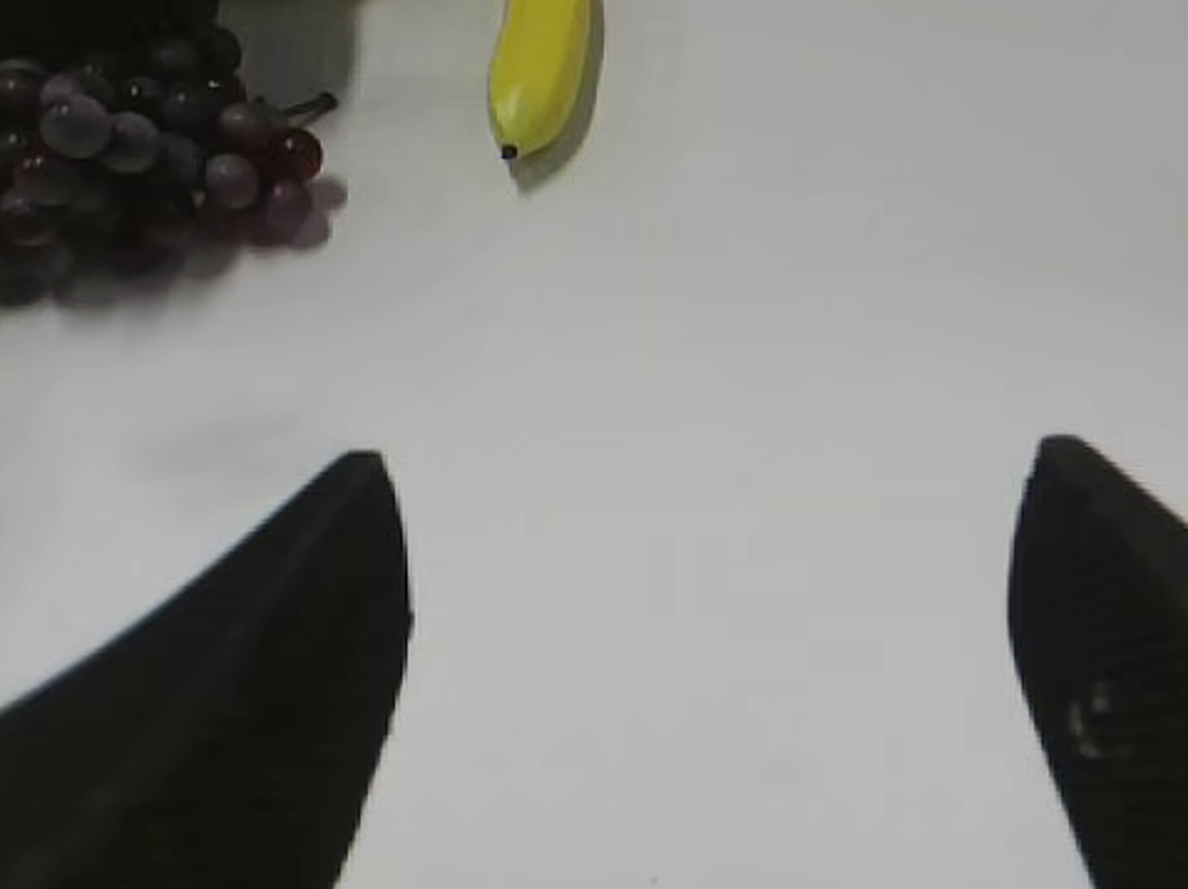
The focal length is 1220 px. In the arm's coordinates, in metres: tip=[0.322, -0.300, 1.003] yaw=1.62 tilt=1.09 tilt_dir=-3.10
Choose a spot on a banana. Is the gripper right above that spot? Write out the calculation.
Banana: pixel (535, 1)
Spot straight below the gripper: below the picture
Error right in the picture ≈ -0.062 m
Error up in the picture ≈ 0.323 m
Picture right, in the arm's axes = (cos(yaw), sin(yaw)) = (cos(1.62), sin(1.62)) = (-0.049, 0.999)
Picture up, in the arm's axes = (-sin(yaw), cos(yaw)) = (-0.999, -0.049)
Move = error right * picture right + error up * picture up = -0.062 * (-0.049, 0.999) + 0.323 * (-0.999, -0.049) = (-0.320, -0.078) m
New position = tip + move = (0.322, -0.300) + (-0.320, -0.078) = (0.002, -0.378) m
Length of the move = sqrt((-0.320)^2 + (-0.078)^2) = 0.329 m
Lined up (within 0.02 m)? 0.329 >= 0.02, so no
